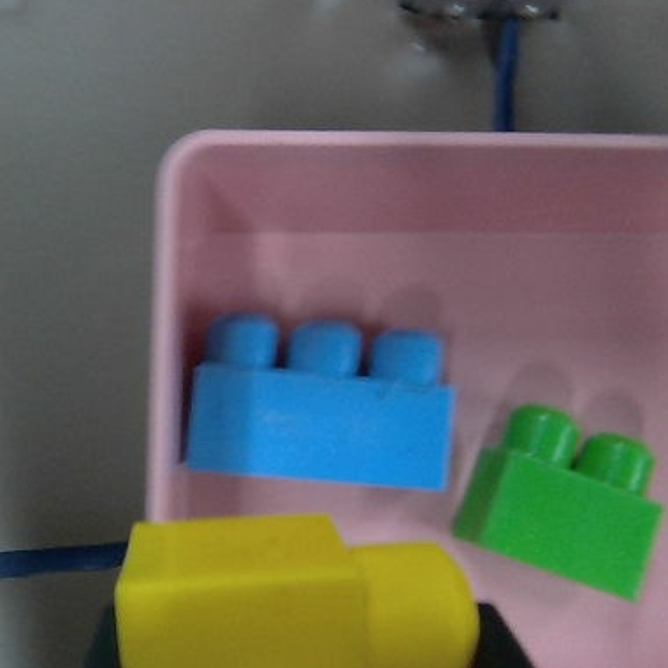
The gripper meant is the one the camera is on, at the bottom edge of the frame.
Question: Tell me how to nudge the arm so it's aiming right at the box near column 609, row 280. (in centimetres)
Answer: Right: 13.8 cm and up: 6.4 cm

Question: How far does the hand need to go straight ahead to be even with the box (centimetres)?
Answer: 18.9 cm

